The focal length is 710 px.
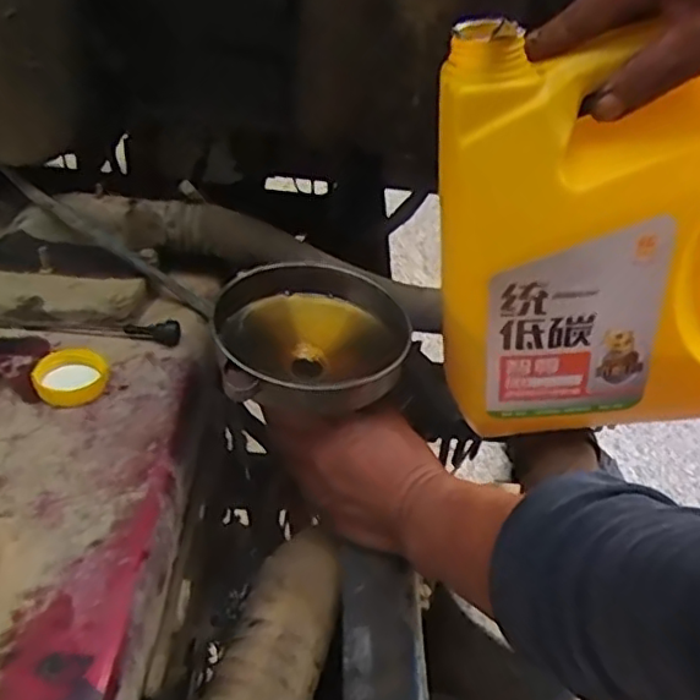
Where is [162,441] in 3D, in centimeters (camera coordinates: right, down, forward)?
(-12.4, 6.0, 47.1)

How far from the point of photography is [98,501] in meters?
0.429

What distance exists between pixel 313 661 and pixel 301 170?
954 millimetres

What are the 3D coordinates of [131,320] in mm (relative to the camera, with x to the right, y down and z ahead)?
(-171, -23, 558)

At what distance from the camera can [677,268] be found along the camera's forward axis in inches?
17.29

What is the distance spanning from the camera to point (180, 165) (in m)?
1.224

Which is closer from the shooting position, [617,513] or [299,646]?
[617,513]

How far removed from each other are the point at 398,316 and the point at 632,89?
0.205 metres

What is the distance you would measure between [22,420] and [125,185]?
76.7cm

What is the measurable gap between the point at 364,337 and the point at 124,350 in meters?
0.179

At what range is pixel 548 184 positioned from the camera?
418 mm

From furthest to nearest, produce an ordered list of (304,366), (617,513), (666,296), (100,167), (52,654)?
1. (100,167)
2. (304,366)
3. (666,296)
4. (52,654)
5. (617,513)

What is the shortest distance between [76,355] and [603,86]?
383mm

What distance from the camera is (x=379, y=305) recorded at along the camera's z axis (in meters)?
0.525

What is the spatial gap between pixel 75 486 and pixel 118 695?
0.127 meters

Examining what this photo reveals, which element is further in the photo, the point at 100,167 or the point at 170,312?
the point at 100,167

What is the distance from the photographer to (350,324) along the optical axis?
528 millimetres

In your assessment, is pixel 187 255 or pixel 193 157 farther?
pixel 193 157

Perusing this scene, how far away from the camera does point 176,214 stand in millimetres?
588

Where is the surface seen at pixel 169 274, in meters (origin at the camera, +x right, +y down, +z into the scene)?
(-0.154, -0.064, 0.609)

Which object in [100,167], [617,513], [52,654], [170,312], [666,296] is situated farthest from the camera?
[100,167]

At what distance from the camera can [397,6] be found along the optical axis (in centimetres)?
47.6

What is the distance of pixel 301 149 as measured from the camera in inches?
48.72
